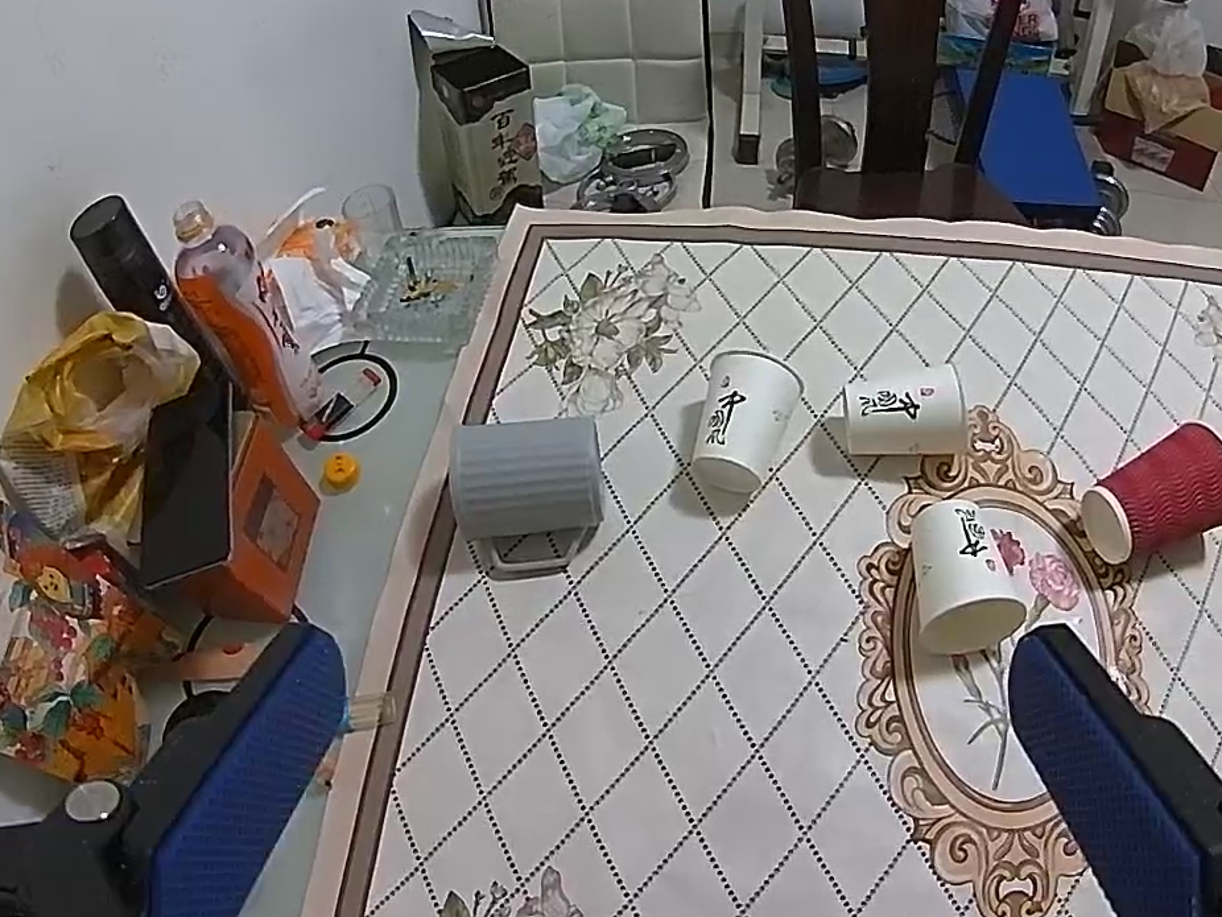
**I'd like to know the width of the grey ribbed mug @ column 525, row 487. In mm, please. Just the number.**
106

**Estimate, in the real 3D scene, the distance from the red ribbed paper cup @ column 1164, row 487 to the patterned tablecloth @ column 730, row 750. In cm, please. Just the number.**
36.0

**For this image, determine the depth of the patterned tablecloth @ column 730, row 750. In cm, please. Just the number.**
49.1

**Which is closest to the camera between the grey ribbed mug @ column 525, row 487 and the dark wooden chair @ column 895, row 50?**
grey ribbed mug

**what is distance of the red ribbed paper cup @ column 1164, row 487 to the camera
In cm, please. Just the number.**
51.0

